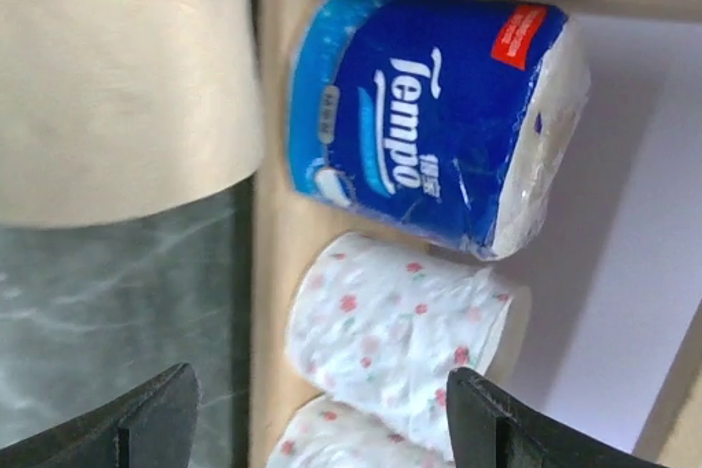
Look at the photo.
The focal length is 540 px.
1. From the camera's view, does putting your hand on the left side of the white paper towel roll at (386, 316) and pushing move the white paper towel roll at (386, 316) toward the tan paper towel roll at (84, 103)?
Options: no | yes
no
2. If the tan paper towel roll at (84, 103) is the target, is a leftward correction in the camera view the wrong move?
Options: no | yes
no
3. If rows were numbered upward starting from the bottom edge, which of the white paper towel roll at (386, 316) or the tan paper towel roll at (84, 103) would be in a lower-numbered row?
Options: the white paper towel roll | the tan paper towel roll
the white paper towel roll
